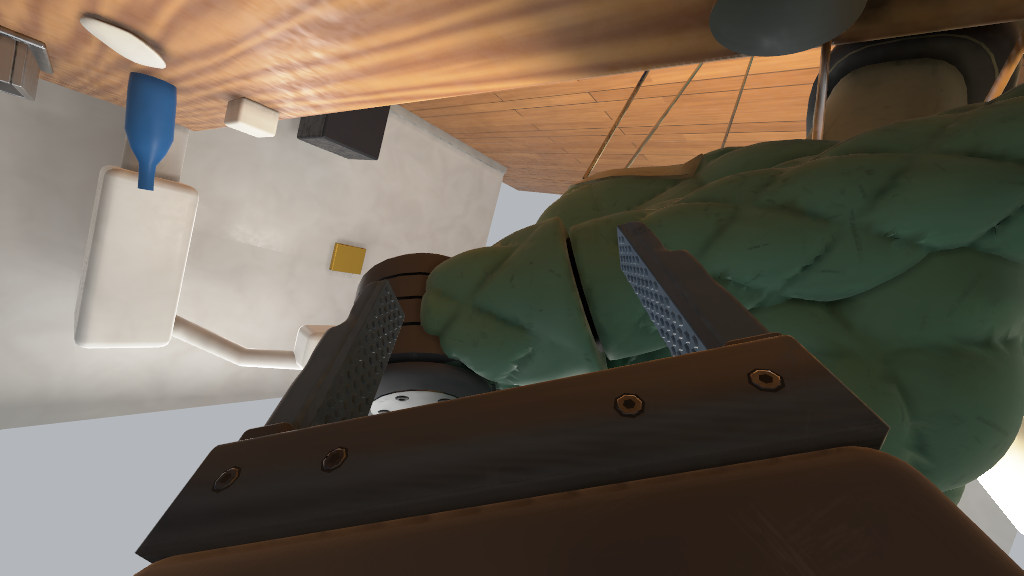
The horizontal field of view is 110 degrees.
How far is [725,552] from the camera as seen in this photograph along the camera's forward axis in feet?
0.13

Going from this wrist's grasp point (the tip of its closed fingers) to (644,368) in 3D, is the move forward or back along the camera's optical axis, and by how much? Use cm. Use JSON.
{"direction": "back", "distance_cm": 9.0}

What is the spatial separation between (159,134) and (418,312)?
1.41m

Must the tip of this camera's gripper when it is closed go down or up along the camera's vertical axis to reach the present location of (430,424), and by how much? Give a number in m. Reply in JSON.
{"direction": "down", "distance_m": 0.030}

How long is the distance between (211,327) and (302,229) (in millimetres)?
1049

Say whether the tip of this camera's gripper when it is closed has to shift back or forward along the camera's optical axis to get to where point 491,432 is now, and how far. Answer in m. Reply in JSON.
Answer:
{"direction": "back", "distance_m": 0.093}

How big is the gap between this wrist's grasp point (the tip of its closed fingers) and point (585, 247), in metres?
0.12

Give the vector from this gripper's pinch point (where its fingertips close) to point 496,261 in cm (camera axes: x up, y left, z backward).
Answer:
(1.4, 0.8, -11.9)

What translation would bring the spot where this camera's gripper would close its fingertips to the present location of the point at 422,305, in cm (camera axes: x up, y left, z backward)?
(-2.0, 6.5, -12.5)

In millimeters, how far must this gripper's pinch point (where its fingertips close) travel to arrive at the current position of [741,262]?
152

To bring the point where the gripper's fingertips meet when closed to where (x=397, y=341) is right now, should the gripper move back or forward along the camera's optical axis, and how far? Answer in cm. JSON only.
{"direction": "forward", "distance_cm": 10.9}

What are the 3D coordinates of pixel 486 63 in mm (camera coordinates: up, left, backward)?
(321, 36, -522)

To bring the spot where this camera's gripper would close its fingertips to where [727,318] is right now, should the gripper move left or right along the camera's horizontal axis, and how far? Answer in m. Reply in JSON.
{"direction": "right", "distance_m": 0.054}

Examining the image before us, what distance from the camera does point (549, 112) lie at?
2852 mm

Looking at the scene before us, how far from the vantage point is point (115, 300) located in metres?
1.86

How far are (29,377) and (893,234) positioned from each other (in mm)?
3884

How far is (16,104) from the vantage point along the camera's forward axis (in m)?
2.01

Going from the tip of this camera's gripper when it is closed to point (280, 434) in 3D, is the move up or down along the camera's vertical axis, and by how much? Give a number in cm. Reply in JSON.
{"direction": "down", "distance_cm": 3.5}

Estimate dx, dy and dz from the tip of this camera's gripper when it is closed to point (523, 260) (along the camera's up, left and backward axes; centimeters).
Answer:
(1.3, -1.1, -10.2)

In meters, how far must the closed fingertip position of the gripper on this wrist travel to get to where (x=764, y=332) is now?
0.10
